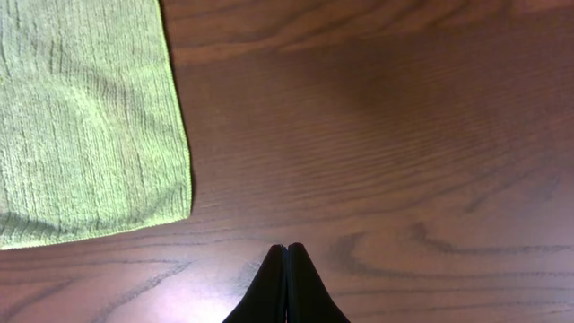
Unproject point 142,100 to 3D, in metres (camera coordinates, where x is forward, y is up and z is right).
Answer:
(0.269, 0.056, -0.132)

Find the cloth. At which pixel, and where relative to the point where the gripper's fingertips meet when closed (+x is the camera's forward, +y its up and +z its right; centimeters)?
(90,117), offset (17.3, 7.5, -18.0)

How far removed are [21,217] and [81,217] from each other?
54mm

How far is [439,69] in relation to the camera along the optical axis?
0.900 feet

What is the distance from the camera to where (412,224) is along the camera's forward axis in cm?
27.1

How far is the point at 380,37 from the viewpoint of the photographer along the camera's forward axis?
27.5 cm

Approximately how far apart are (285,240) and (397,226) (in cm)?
10.5

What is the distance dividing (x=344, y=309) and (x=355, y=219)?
0.08 metres

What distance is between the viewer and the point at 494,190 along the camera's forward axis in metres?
0.27

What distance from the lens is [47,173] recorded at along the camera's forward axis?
0.27m

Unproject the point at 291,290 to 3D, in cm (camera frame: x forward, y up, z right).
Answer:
(6.7, -3.0, 0.2)

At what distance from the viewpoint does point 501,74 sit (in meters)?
0.27

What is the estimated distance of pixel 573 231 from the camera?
0.888 ft

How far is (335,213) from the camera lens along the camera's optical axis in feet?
0.89

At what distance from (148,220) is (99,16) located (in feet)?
0.65
